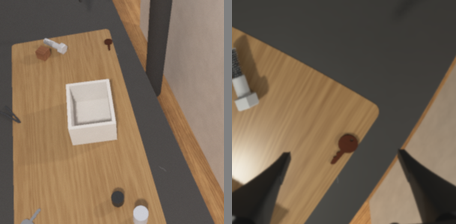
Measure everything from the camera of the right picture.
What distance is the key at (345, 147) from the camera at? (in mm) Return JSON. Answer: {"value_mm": 282}
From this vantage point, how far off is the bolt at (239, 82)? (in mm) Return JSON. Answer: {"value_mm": 243}
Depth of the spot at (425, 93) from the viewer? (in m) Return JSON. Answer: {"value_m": 0.264}
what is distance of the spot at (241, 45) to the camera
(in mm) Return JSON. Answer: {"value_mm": 250}
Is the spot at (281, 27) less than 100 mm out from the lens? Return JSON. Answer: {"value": false}
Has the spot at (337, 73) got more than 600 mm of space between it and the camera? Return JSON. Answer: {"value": false}
